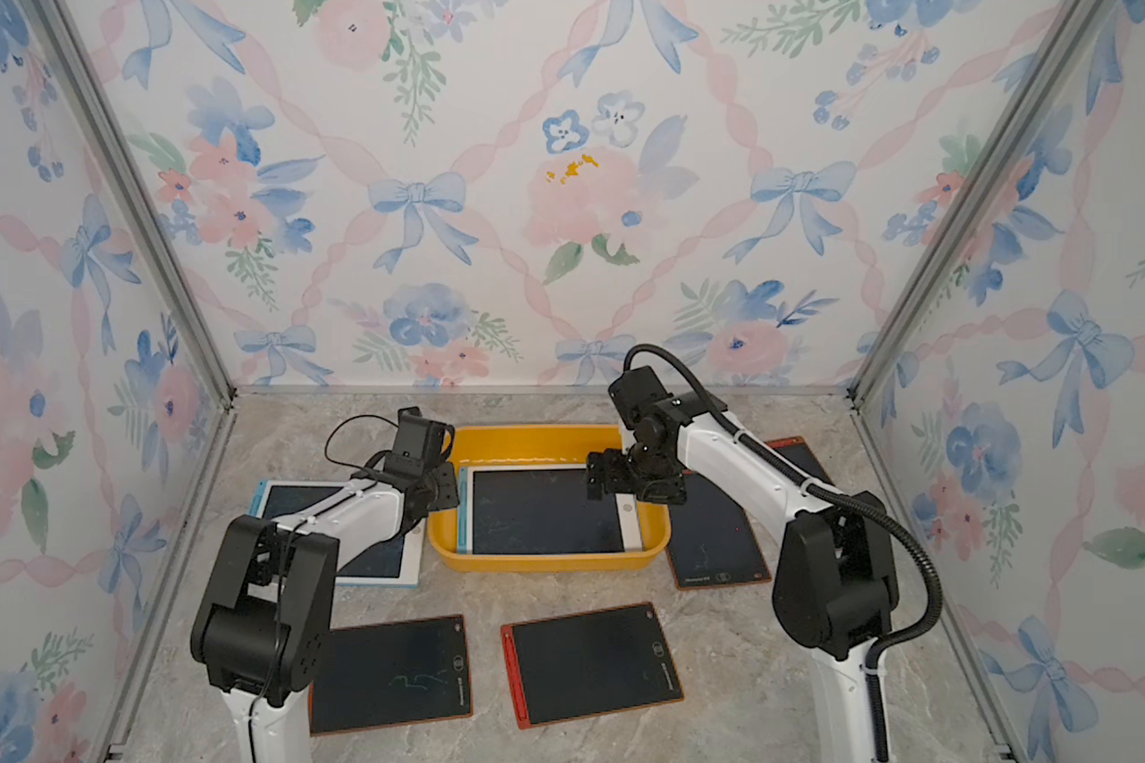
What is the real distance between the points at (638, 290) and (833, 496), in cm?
61.5
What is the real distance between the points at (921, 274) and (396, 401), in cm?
88.8
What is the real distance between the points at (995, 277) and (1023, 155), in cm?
15.6
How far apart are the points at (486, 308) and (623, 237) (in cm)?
25.4
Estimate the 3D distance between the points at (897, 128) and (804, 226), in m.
0.164
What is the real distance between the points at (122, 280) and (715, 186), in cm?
86.6
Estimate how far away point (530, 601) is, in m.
0.969
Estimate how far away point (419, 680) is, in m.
0.889
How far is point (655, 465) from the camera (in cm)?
82.8
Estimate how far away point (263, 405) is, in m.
1.215
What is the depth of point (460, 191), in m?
0.971
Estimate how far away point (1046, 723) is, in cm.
84.4
